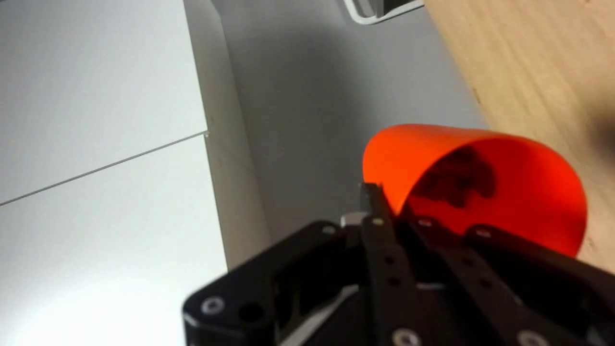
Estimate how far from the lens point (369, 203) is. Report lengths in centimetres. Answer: 14.8 centimetres
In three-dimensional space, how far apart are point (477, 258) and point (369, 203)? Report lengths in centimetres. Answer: 5.4 centimetres
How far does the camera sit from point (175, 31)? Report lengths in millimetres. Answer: 701 millimetres
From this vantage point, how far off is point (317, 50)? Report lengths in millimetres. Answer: 1042 millimetres
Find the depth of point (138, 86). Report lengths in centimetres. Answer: 66.0 centimetres
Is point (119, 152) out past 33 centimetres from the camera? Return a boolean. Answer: true
